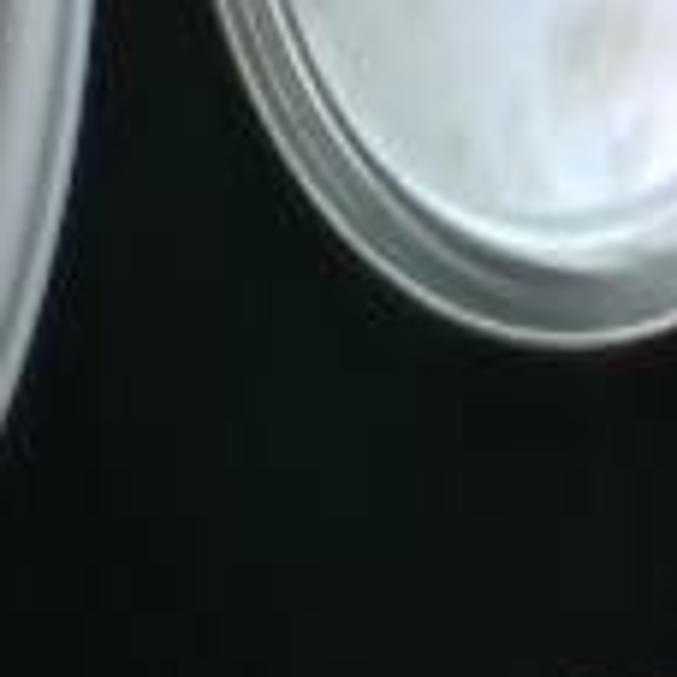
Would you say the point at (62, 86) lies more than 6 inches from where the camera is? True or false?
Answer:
true
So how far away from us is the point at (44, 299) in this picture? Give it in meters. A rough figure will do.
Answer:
about 0.32 meters
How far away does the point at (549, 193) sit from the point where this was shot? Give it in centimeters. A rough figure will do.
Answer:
about 32 centimeters
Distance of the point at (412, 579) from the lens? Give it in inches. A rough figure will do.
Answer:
about 13 inches
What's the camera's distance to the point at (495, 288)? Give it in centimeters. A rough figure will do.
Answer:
about 32 centimeters
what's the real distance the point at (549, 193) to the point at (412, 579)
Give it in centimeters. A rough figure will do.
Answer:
about 6 centimeters
